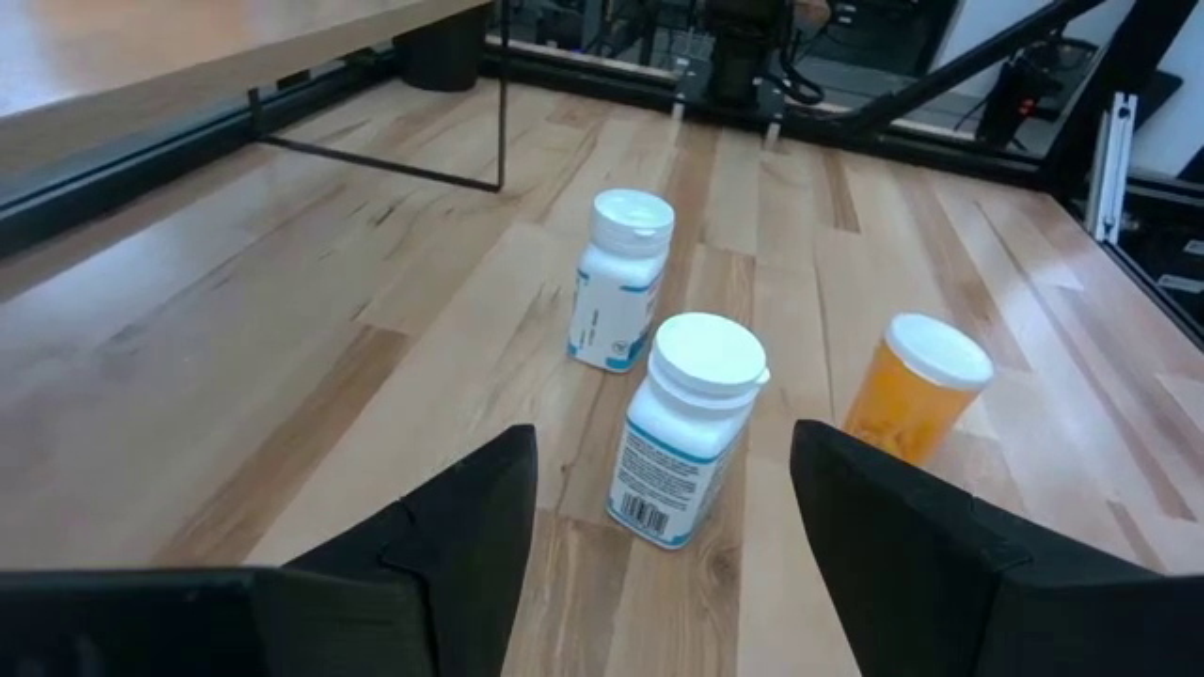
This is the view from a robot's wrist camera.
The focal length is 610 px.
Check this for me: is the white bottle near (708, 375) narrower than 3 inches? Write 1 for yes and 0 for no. 1
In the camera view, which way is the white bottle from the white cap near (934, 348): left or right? left
